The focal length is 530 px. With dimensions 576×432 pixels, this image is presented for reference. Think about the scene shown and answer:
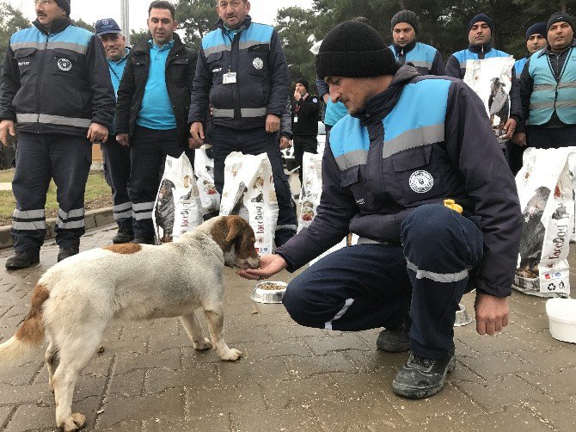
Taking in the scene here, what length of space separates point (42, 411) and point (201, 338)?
97 cm

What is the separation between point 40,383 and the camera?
110 inches

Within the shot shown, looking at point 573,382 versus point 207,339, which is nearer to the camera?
point 573,382

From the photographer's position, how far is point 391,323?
10.2 ft

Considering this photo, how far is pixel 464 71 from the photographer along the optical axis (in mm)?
6066

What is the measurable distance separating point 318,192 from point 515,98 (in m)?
2.23

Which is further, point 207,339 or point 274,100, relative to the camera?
point 274,100

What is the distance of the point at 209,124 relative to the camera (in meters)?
6.28

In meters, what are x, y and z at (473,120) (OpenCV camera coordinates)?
(0.88, -0.45, 2.50)

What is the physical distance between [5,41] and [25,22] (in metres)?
11.4

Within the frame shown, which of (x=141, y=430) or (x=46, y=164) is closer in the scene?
(x=141, y=430)

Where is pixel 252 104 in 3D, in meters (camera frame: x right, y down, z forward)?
(-0.36, -1.13, 5.34)

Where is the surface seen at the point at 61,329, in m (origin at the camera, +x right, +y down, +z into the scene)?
(-1.01, 0.50, 2.34)

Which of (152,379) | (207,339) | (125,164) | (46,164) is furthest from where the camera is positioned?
(125,164)

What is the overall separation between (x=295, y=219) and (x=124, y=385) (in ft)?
10.7

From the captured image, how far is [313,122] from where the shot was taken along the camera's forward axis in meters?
11.2

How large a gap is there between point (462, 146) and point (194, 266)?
1.56 metres

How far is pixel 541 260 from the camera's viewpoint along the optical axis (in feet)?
13.6

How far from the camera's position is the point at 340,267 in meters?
2.87

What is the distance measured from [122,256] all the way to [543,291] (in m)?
3.22

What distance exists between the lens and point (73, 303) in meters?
2.34

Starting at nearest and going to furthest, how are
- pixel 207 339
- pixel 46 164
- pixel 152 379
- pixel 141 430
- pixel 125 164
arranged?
pixel 141 430 → pixel 152 379 → pixel 207 339 → pixel 46 164 → pixel 125 164

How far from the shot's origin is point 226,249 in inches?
126
